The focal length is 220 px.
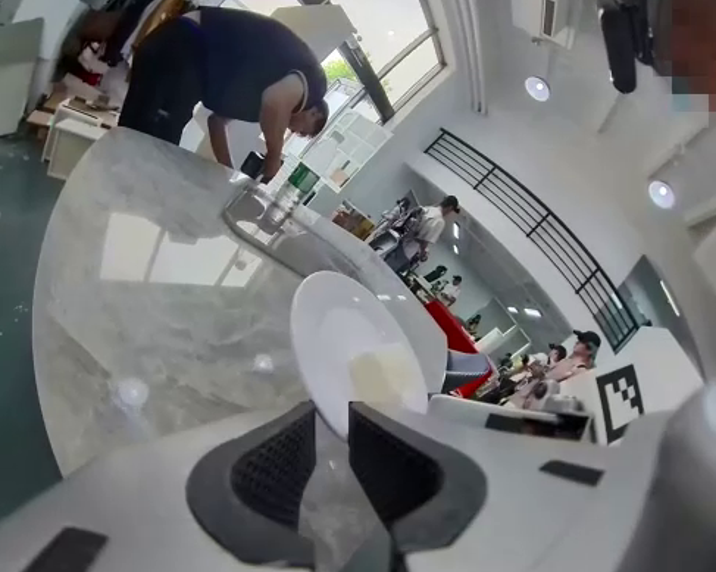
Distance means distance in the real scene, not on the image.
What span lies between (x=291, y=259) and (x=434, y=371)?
1.348 ft

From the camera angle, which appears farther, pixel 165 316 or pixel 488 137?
pixel 488 137

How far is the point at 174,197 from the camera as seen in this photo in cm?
21.2

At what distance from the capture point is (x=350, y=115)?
2.852m

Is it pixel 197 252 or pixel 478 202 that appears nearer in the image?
pixel 197 252

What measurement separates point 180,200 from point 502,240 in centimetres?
474.3

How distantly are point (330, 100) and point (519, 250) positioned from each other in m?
4.329

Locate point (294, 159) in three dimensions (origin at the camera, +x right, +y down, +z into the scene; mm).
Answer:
(-869, -1831, 2841)

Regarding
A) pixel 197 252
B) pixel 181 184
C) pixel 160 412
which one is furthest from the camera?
pixel 181 184

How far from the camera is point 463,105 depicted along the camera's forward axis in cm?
420.5

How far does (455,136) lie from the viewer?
439.1cm

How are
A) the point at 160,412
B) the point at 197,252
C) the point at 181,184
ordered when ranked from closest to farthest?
the point at 160,412 → the point at 197,252 → the point at 181,184

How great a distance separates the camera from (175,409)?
8.8 centimetres

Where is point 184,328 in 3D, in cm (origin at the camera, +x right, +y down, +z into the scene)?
(-12.2, 3.0, 12.7)

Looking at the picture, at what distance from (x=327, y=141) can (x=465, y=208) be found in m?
4.448

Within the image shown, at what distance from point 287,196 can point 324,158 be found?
12.3cm

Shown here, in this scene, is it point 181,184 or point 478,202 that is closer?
point 181,184

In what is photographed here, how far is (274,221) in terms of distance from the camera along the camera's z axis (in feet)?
1.320

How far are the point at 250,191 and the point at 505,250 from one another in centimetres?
467.0

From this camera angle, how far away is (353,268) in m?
0.589

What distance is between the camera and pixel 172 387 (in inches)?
3.72

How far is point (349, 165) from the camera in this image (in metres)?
2.984

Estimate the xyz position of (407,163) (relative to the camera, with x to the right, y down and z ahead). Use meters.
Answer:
(1.161, -2.718, 4.601)
